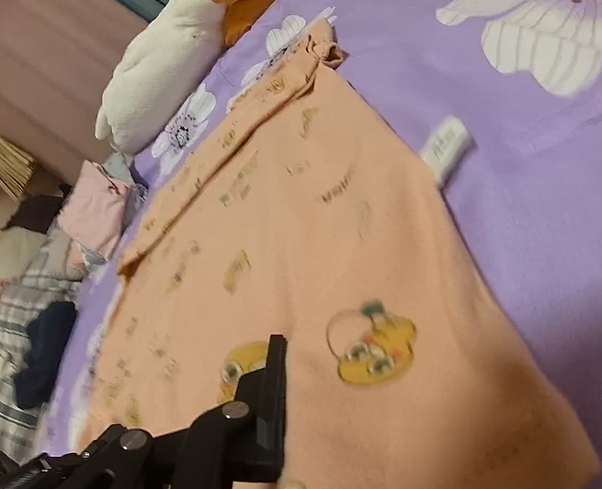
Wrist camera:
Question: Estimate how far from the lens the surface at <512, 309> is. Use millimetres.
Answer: 69 mm

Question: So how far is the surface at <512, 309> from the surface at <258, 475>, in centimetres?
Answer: 7.5 cm

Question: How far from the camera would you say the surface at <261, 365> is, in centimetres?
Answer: 12.0 cm

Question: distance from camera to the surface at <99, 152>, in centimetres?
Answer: 152.4 cm

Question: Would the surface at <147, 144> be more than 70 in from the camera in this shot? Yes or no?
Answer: no

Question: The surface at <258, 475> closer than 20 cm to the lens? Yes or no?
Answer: yes

